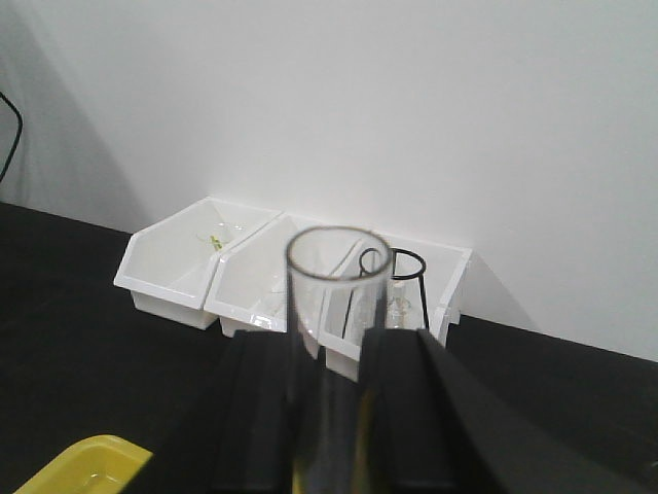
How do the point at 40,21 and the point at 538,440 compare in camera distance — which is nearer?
the point at 538,440

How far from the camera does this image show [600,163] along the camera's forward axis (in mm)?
648

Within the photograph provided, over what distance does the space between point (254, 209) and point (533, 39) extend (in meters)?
0.504

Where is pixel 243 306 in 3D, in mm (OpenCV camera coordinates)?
(-129, 112, 760)

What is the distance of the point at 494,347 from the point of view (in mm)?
731

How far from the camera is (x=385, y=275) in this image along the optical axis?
10.8 cm

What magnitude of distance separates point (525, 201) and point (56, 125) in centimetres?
89.4

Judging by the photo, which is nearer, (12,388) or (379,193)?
(12,388)

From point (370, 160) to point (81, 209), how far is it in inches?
26.41

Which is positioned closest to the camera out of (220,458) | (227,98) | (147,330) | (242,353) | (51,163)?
(220,458)

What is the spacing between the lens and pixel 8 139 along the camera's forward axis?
1.094 meters

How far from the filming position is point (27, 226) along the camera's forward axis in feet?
3.532

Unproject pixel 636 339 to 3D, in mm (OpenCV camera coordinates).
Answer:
(426, 149, 711)

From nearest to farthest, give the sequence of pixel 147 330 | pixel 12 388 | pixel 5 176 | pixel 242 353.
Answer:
pixel 242 353 → pixel 12 388 → pixel 147 330 → pixel 5 176

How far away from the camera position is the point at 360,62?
2.373 ft

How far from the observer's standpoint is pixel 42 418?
59.0 centimetres

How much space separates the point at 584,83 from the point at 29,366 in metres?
0.791

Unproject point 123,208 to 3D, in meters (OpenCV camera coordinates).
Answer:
(-0.417, -0.047, 1.035)

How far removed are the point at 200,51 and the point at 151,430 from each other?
57.1 centimetres

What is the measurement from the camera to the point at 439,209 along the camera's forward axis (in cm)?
75.9

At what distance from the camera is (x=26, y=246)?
0.996m

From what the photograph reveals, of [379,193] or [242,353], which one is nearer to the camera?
[242,353]

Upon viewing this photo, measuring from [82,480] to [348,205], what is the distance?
507 mm
